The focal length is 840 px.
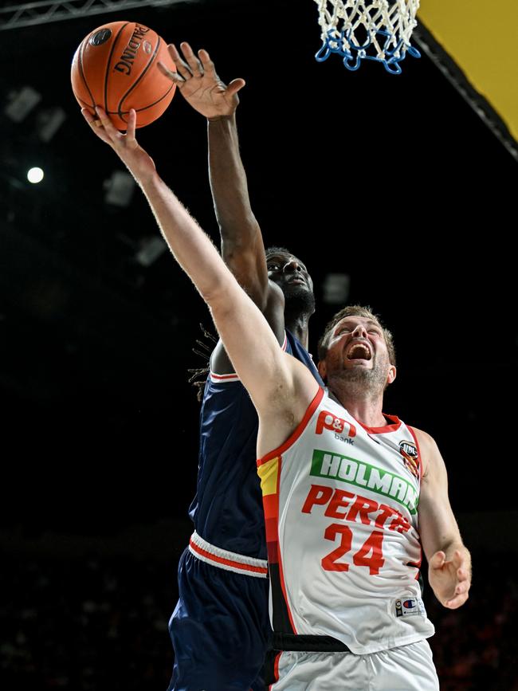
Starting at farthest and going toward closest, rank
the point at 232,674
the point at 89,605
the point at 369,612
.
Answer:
the point at 89,605
the point at 232,674
the point at 369,612

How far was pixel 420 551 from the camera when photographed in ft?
8.92

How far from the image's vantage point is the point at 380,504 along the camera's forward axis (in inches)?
102

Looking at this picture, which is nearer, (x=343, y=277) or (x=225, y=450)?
(x=225, y=450)

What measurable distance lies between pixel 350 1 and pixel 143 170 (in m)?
1.75

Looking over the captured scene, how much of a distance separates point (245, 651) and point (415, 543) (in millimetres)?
769

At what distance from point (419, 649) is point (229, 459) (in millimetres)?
989

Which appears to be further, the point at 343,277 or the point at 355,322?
the point at 343,277

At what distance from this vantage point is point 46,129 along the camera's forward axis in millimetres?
9617

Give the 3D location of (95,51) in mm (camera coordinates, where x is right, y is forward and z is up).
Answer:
(-575, 2943, 1033)

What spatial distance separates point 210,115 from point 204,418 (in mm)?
1168

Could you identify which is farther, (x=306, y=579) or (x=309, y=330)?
(x=309, y=330)

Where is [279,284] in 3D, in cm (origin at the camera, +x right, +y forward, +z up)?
(9, 353, 26)

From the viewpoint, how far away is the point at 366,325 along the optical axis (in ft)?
10.1

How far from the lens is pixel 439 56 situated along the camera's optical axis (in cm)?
424

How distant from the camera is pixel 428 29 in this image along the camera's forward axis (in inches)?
160

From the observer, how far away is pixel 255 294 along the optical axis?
306 centimetres

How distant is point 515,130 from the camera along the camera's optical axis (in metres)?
4.60

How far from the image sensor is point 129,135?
2.27 meters

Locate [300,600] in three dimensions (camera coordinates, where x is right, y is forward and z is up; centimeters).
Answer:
(12, 245, -75)

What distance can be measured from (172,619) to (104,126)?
1.80 meters

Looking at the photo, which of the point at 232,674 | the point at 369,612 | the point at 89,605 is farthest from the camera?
the point at 89,605

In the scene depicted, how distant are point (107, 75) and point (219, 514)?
1620mm
